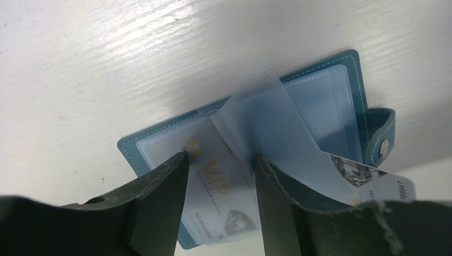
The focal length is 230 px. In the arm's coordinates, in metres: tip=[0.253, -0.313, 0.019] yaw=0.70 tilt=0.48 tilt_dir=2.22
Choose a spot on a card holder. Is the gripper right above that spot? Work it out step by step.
Card holder: at (350, 129)
Where the gripper would land: (221, 156)
Offset right in the picture ≈ 0.082 m
Offset up in the picture ≈ 0.017 m
Picture right, in the arm's axes = (cos(yaw), sin(yaw)) = (cos(0.70), sin(0.70)) = (0.765, 0.644)
Picture up, in the arm's axes = (-sin(yaw), cos(yaw)) = (-0.644, 0.765)
Move = offset right × picture right + offset up × picture up = 0.082 × (0.765, 0.644) + 0.017 × (-0.644, 0.765) = (0.052, 0.066) m
New position = tip + move = (0.253, -0.313) + (0.052, 0.066) = (0.305, -0.247) m
Length of the move = √(0.052² + 0.066²) = 0.084 m
Lined up (within 0.02 m)? 0.084 ≥ 0.02, so no
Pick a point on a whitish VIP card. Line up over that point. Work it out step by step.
Whitish VIP card: at (376, 185)
Where the gripper would land: (221, 156)
Offset right in the picture ≈ 0.083 m
Offset up in the picture ≈ -0.002 m
Picture right, in the arm's axes = (cos(yaw), sin(yaw)) = (cos(0.70), sin(0.70)) = (0.765, 0.644)
Picture up, in the arm's axes = (-sin(yaw), cos(yaw)) = (-0.644, 0.765)
Move = offset right × picture right + offset up × picture up = 0.083 × (0.765, 0.644) + (-0.002) × (-0.644, 0.765) = (0.065, 0.052) m
New position = tip + move = (0.253, -0.313) + (0.065, 0.052) = (0.318, -0.261) m
Length of the move = √(0.065² + 0.052²) = 0.083 m
Lined up already (within 0.02 m)? 0.083 ≥ 0.02, so no
